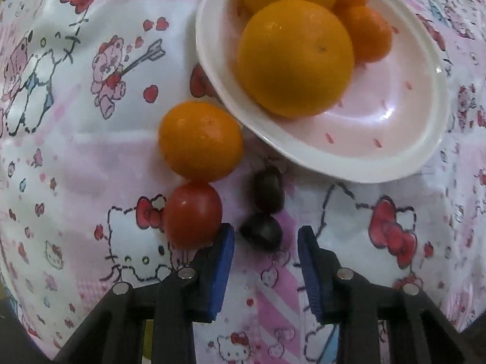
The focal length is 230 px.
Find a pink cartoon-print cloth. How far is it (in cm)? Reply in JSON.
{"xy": [81, 129], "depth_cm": 9.8}
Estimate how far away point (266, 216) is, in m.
0.12
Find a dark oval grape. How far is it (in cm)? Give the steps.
Pixel: (262, 232)
Opposite edges: (246, 218), (281, 244)
Size in the image = √((281 - 246)² + (244 - 218)²) = 44 px
Actual size ≈ 2.4 cm
Depth = focal length · actual size / size in the image = 230 · 2.4 / 44 = 12.5 cm
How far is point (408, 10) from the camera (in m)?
0.14
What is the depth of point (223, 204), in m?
0.12
